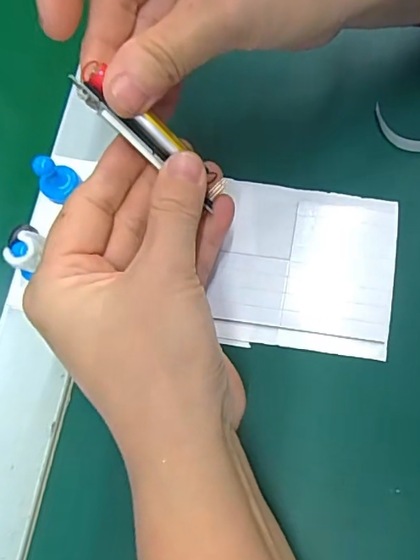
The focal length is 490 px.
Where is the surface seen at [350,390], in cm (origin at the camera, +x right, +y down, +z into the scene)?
(6.5, 5.0, 21.3)

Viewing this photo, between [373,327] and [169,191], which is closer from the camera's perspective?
[169,191]

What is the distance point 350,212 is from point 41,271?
14.0 cm

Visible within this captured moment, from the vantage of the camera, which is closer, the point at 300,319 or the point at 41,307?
the point at 41,307

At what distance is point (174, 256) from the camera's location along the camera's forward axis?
0.178 m

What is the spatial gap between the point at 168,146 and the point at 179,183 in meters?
0.017

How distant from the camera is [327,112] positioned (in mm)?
268

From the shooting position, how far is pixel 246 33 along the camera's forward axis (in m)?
0.175

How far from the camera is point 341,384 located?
0.703 feet

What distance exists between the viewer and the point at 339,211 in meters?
0.235

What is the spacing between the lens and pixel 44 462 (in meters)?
0.223

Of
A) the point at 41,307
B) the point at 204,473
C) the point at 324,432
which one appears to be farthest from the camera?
the point at 324,432

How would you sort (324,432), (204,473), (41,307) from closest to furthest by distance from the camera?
(204,473)
(41,307)
(324,432)

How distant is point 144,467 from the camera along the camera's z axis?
0.158m

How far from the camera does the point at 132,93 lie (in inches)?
7.05

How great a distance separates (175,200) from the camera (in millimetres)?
188

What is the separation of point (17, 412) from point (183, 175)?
0.130 meters

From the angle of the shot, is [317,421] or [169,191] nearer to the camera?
[169,191]

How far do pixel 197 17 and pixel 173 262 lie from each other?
0.270 feet

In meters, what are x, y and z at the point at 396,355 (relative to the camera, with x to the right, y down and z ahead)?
(0.087, 0.035, 0.214)

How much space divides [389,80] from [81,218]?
0.604ft

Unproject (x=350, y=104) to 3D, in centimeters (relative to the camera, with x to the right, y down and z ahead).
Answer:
(8.0, -9.7, 26.6)

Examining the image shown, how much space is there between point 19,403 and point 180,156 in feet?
0.434
